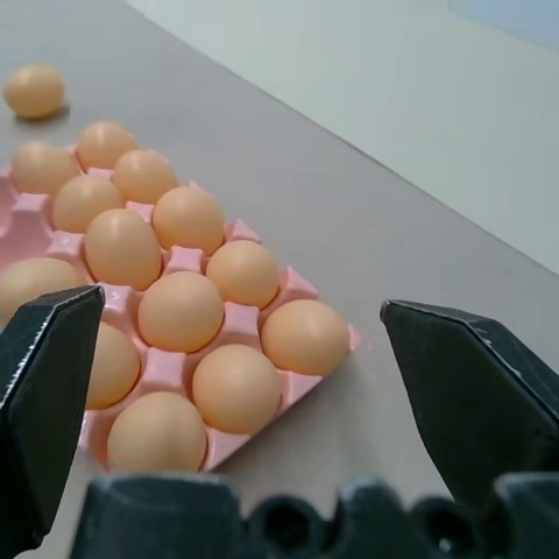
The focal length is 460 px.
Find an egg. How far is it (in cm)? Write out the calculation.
Pixel: (157, 436)
Edge pixels: (110, 432), (205, 432)
Apparent size = 205 - 110 = 95 px
Real size ≈ 3.9 cm
Depth = focal length * real size / apparent size = 460 * 3.9 / 95 = 18.9 cm
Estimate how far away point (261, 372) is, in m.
0.197
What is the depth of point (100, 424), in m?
0.194
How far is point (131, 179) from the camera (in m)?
0.281
